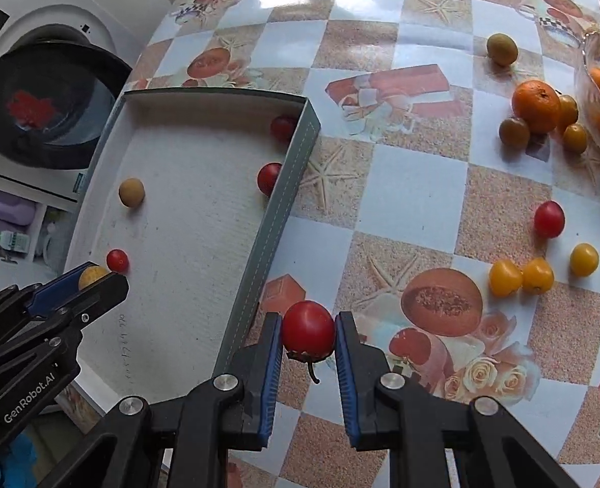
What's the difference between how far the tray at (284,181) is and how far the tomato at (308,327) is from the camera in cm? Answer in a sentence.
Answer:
The difference in camera distance, the tray at (284,181) minus the tomato at (308,327), is 8 centimeters.
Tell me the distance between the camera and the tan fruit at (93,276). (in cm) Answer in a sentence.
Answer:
From the lens, the tan fruit at (93,276) is about 16 centimeters away.
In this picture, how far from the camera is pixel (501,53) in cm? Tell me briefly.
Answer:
The camera sees pixel (501,53) at a depth of 17 centimeters.
